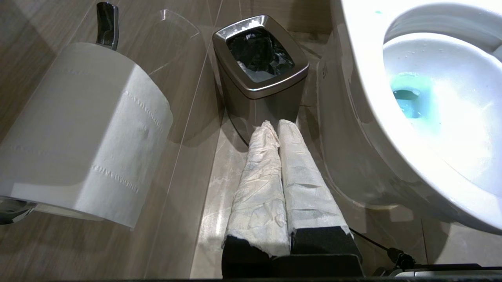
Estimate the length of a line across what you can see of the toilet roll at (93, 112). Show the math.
True size ≈ 9.9 cm
Edges: (60, 208), (115, 50)
Apparent size = sqrt((115 - 60)^2 + (208 - 50)^2) = 167 px
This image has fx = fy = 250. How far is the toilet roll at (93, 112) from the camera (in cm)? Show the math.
Distance from the camera = focal length * true size / apparent size = 250 * 9.9 / 167 = 14.8 cm
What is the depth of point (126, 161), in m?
0.166
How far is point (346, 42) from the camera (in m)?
0.464
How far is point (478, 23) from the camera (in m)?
0.486
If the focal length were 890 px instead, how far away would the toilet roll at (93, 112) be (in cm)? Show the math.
Distance from the camera = focal length * true size / apparent size = 890 * 9.9 / 167 = 52.8 cm
